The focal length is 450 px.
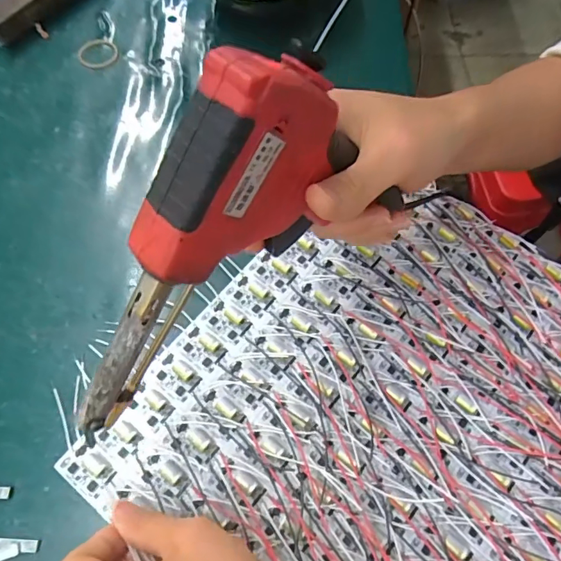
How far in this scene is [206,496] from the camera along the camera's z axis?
0.242 meters

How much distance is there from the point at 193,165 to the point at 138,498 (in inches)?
7.23

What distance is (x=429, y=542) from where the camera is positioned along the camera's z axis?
225 millimetres

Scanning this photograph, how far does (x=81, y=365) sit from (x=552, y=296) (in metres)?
0.300

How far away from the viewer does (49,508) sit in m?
0.249

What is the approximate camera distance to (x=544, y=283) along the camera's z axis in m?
0.287

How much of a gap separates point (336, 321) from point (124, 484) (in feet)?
0.498

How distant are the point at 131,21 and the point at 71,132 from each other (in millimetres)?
125

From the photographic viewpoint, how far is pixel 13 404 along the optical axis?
0.275 meters

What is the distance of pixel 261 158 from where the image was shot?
16.3cm

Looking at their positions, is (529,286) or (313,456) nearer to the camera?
(313,456)

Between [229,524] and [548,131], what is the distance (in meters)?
0.338

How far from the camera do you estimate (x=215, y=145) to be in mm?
154

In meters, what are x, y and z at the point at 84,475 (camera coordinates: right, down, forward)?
(-0.108, 0.109, 0.254)

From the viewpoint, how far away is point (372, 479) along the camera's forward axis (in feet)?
0.789

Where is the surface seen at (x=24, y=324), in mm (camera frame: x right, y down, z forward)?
(-160, 29, 297)

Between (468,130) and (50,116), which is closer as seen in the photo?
(468,130)

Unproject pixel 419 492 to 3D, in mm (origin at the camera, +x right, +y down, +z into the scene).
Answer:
(77, 117, 237)

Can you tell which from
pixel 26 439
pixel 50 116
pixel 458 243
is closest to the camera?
pixel 26 439

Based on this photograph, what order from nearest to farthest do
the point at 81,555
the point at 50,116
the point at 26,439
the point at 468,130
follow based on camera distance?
the point at 81,555
the point at 468,130
the point at 26,439
the point at 50,116

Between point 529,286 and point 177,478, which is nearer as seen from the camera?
point 177,478

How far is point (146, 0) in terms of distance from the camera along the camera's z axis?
16.94 inches

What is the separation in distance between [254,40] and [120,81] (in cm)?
12.5
